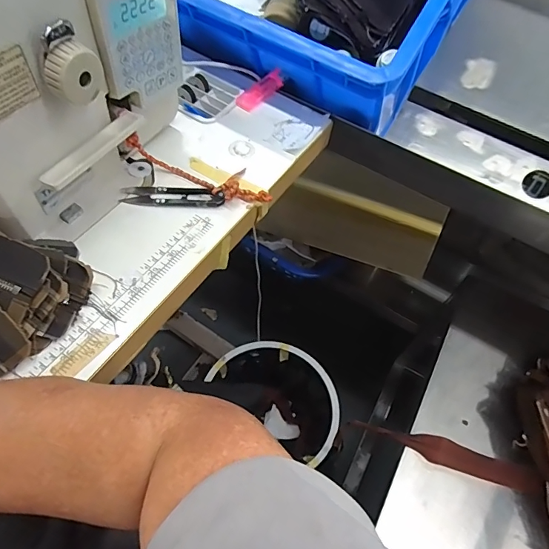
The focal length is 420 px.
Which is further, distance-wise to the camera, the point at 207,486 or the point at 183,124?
the point at 183,124

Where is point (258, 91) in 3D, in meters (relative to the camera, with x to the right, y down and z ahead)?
(-0.019, -0.217, 0.514)

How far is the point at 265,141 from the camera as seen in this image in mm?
478

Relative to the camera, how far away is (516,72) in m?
0.60

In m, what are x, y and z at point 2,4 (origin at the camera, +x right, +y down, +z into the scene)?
(-0.171, -0.169, 0.267)

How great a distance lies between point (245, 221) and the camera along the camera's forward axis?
1.411ft

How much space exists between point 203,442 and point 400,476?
42.3 centimetres

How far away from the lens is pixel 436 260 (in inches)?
41.94

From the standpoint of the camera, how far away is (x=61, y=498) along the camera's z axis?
0.794 ft

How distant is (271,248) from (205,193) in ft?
1.26

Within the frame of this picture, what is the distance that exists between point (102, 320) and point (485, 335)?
3.255 ft

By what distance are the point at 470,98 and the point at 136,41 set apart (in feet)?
1.53

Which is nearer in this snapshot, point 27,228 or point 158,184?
point 27,228

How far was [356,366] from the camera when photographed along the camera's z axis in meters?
1.09

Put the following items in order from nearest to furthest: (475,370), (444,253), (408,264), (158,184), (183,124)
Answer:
(158,184) < (183,124) < (475,370) < (408,264) < (444,253)

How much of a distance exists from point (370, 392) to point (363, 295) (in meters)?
0.25

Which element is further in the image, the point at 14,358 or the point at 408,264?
the point at 408,264

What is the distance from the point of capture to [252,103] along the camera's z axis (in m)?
0.50

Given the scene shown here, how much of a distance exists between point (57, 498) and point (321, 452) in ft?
1.90

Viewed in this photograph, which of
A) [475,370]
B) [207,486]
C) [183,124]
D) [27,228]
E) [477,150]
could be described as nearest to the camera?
[207,486]

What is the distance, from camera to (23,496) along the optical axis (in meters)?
0.24

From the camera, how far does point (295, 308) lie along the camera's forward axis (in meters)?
1.10

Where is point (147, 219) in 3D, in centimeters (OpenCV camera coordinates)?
(-12.5, -5.3, 41.0)
